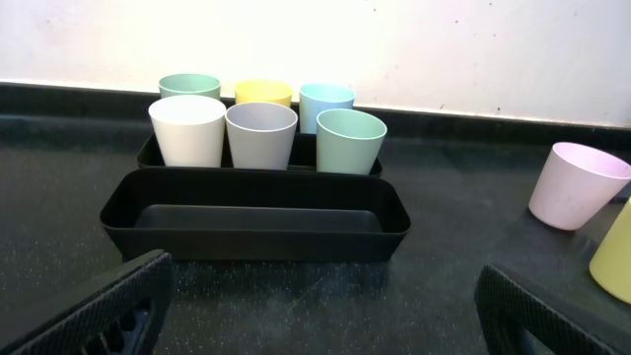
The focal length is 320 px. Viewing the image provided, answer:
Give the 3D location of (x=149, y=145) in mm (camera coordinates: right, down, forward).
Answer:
(-179, -37, 359)

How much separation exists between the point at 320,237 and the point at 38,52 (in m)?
0.48

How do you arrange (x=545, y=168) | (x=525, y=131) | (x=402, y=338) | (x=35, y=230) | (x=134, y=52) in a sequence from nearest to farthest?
(x=402, y=338) → (x=35, y=230) → (x=545, y=168) → (x=134, y=52) → (x=525, y=131)

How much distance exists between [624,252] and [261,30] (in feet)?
1.57

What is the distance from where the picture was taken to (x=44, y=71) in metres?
0.46

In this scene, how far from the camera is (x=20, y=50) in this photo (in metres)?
0.44

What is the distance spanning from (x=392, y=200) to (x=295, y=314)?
152 millimetres

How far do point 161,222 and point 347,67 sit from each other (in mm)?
339

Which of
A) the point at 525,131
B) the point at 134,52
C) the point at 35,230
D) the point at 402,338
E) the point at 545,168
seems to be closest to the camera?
the point at 402,338

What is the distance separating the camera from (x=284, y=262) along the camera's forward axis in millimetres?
294

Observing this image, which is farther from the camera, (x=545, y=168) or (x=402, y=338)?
(x=545, y=168)

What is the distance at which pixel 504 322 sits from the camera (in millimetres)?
76

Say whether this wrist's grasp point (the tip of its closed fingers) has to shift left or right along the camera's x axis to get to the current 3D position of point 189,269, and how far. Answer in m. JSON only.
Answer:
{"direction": "left", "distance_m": 0.103}

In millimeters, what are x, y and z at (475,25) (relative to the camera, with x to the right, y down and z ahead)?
(246, -225, 465)

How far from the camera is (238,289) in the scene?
0.865 feet

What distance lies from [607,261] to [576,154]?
139mm

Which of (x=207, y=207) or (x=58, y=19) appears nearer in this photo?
(x=207, y=207)

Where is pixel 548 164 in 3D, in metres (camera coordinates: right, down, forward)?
(0.288, -0.017, 0.380)

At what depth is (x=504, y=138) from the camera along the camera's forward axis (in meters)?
0.56

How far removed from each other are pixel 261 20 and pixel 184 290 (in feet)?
1.18

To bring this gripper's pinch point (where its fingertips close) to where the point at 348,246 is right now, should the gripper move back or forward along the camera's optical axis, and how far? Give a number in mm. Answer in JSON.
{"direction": "forward", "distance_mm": 190}

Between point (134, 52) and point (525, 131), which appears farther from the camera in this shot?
point (525, 131)

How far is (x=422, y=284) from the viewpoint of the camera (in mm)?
290

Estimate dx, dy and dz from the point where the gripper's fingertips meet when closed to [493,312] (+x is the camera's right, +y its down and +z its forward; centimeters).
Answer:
(4.7, -0.2, -1.6)

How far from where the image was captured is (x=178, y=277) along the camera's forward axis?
26.7 centimetres

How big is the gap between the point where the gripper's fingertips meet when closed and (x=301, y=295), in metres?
0.18

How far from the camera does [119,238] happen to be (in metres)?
0.25
